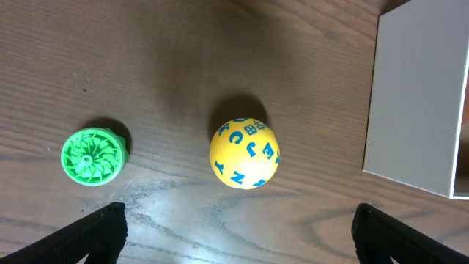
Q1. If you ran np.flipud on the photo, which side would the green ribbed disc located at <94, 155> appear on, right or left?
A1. left

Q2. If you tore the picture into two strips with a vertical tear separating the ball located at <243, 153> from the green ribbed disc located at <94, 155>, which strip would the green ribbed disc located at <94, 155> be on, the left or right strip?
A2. left

